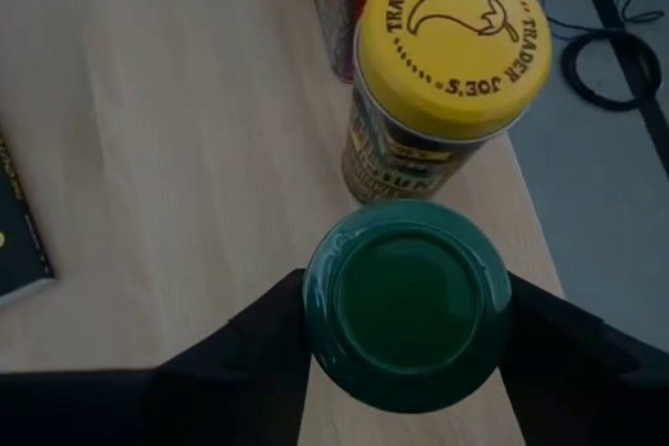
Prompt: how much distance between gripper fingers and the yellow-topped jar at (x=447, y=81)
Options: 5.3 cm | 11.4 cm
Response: 5.3 cm

